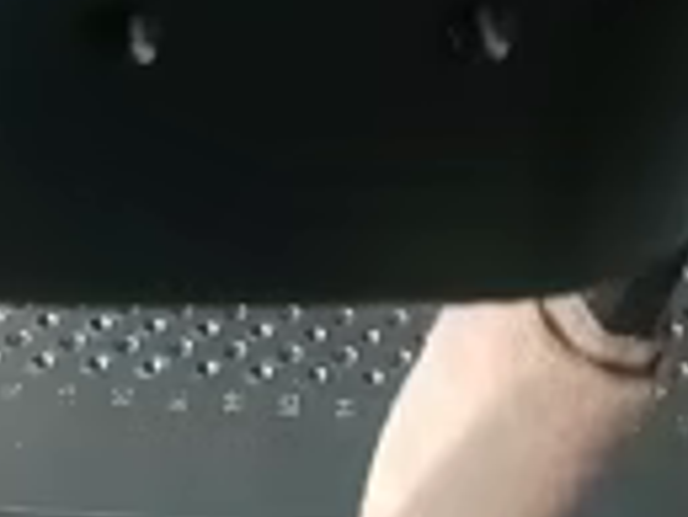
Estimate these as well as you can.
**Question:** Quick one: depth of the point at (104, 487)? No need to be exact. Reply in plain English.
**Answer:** That's 55 cm.

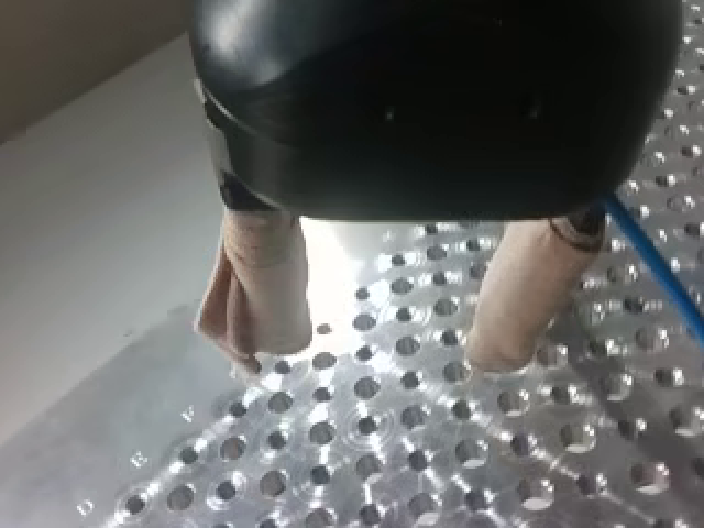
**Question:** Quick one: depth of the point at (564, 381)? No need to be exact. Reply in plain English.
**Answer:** That's 19 cm.

